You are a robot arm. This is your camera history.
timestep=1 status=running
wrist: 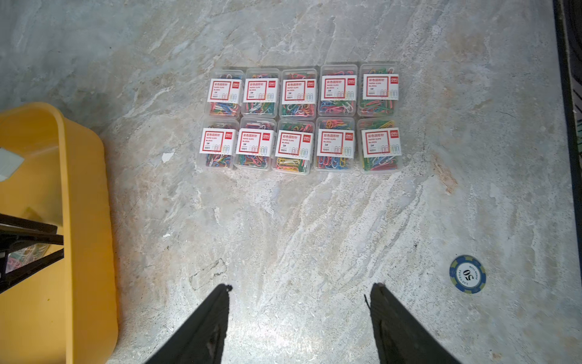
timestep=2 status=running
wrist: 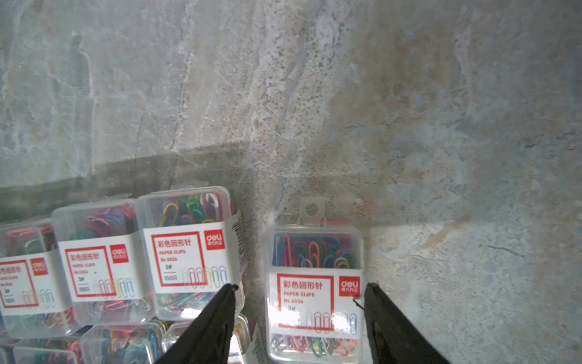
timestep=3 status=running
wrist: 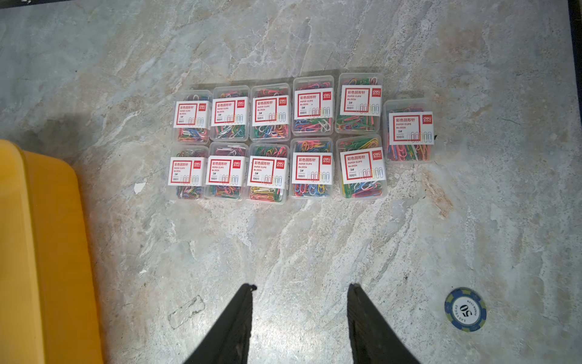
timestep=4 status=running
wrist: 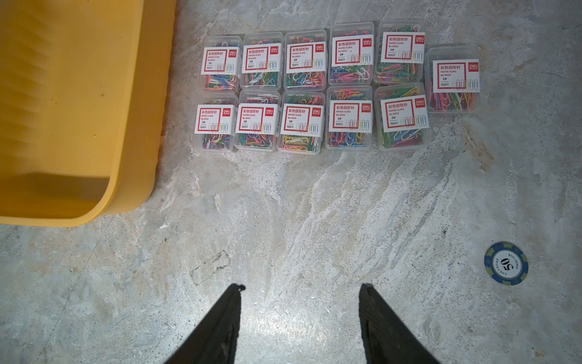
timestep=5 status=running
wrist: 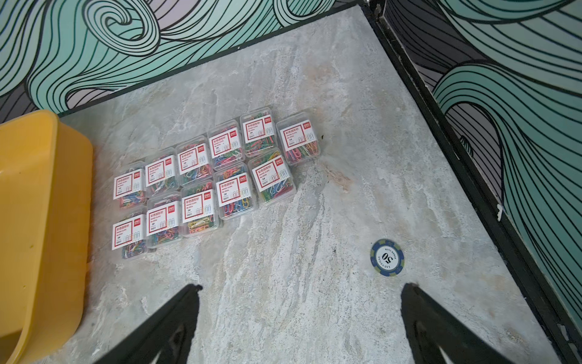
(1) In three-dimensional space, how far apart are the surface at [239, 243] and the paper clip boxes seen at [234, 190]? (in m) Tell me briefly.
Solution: Somewhere around 0.071 m.
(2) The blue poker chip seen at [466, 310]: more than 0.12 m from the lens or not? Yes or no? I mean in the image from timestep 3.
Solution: Yes.
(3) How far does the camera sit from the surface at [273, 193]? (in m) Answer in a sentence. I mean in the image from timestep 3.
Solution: Its depth is about 0.250 m.
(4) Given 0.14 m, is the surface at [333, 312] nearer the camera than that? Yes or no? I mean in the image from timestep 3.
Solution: No.
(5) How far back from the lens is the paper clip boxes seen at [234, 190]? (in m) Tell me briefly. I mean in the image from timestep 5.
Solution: 0.290 m, roughly.
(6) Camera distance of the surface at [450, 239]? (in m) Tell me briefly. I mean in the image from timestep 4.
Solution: Somewhere near 0.229 m.
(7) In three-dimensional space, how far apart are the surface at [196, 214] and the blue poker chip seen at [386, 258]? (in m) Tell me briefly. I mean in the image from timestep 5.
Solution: ~0.260 m
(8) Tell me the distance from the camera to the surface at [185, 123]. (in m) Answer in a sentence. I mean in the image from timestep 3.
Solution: The surface at [185, 123] sits about 0.276 m away.
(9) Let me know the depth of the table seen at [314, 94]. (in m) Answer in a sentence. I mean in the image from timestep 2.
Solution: I'd say 0.117 m.
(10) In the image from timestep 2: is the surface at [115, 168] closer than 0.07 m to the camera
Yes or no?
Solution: No.
